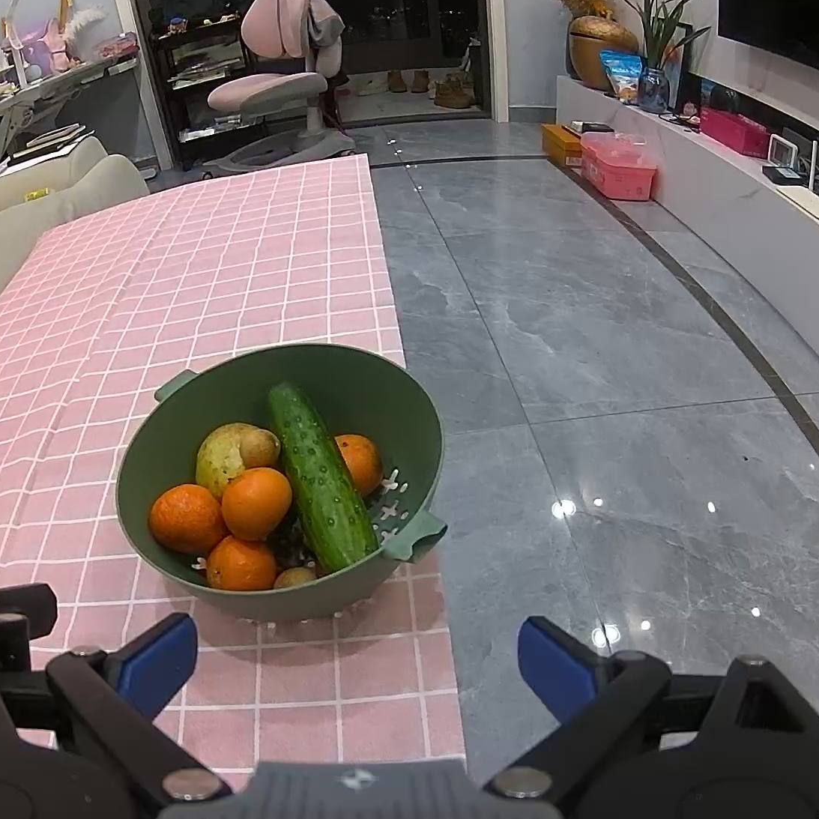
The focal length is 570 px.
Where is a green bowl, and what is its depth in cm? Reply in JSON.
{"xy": [360, 391], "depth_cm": 38.2}
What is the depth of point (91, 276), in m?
0.724
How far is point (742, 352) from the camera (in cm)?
106.6
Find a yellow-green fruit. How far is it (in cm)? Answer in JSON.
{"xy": [236, 449], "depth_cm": 35.3}
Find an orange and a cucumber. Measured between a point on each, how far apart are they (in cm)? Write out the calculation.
Orange: pixel (256, 500), depth ≈ 31.3 cm
Cucumber: pixel (331, 509), depth ≈ 30.9 cm
Gap across the image ≈ 4.3 cm
Depth gap = 31.3 - 30.9 = 0.4 cm
Straight-line distance = √(gap across the image² + depth gap²) = √(4.3² + 0.4²) = 4.3 cm
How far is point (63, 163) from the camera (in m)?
1.218
